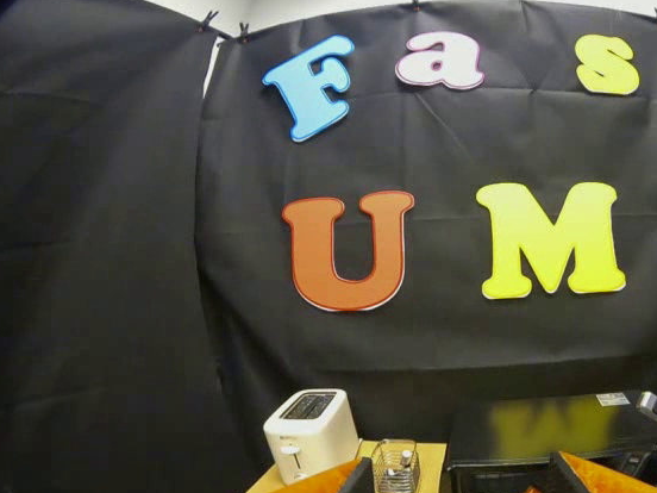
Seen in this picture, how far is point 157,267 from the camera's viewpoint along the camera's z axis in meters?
0.809

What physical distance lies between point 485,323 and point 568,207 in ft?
1.091

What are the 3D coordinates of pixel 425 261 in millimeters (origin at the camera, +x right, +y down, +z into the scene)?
(199, 34, 765)

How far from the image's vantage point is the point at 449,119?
796mm

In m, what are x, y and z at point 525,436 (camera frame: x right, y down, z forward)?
(0.224, 0.262, 0.359)

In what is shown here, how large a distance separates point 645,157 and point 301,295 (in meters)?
0.874

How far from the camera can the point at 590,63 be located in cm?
70.3

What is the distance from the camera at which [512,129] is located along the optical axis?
745 millimetres

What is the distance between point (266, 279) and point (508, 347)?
1.859ft

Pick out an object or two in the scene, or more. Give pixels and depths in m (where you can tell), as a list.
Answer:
- oven (542, 456)
- small glass jar (395, 468)
- white toaster (312, 435): 0.534 m

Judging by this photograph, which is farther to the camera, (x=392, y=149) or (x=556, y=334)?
(x=392, y=149)

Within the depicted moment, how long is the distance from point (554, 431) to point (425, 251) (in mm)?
489

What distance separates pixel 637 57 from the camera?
2.115 ft

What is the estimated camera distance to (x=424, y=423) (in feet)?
2.382

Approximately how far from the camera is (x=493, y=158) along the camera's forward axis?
75.5cm

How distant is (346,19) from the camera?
94.3 centimetres

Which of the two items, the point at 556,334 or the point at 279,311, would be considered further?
the point at 279,311
